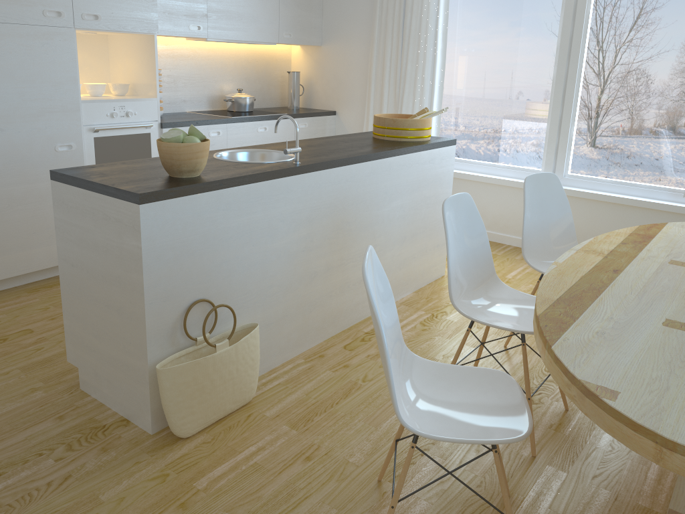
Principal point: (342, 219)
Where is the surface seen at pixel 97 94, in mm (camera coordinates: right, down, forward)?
(-1677, -854, 4049)

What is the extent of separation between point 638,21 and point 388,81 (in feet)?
6.56

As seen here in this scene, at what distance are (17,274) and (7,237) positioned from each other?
241 millimetres

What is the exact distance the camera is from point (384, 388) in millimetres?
2664

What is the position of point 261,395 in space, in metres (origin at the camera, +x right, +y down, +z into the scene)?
(-0.35, 0.76, 2.58)

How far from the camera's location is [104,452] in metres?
2.17

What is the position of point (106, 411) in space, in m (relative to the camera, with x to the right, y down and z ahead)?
(-0.97, 0.78, 2.42)

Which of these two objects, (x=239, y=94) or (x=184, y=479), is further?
(x=239, y=94)

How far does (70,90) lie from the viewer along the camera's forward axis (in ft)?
11.8

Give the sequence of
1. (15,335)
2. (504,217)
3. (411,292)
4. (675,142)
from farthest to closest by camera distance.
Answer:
(504,217)
(675,142)
(411,292)
(15,335)

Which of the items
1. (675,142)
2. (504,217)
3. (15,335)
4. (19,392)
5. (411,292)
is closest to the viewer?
(19,392)

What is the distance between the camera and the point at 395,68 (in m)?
5.17

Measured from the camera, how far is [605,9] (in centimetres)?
423

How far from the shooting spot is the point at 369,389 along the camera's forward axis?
2.65 metres

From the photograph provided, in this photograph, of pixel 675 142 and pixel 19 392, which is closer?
pixel 19 392

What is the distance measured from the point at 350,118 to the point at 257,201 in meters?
3.29

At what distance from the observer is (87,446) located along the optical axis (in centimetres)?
220

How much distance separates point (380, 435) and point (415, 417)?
75 cm

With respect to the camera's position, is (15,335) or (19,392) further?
(15,335)

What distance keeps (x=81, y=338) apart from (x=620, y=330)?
6.72ft

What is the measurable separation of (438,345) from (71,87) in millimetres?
2655

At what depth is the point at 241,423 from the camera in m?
2.37

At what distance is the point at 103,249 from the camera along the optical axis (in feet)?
7.35
